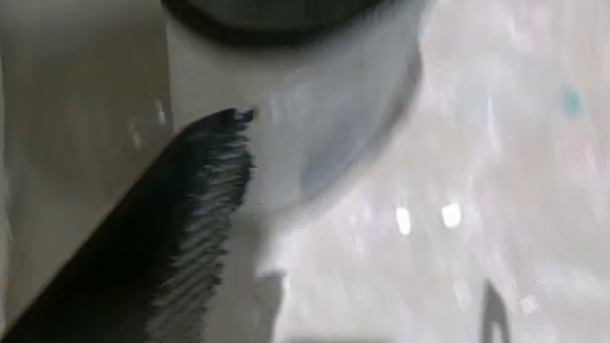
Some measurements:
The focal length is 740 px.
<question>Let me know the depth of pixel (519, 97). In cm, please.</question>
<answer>33.3</answer>
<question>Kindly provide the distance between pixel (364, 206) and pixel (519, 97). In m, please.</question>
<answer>0.093</answer>
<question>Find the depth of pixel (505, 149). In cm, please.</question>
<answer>32.2</answer>
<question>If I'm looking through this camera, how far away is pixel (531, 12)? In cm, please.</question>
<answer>35.0</answer>
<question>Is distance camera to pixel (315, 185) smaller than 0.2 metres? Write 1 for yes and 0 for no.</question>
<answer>0</answer>
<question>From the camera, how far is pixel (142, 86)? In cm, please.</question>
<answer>31.6</answer>
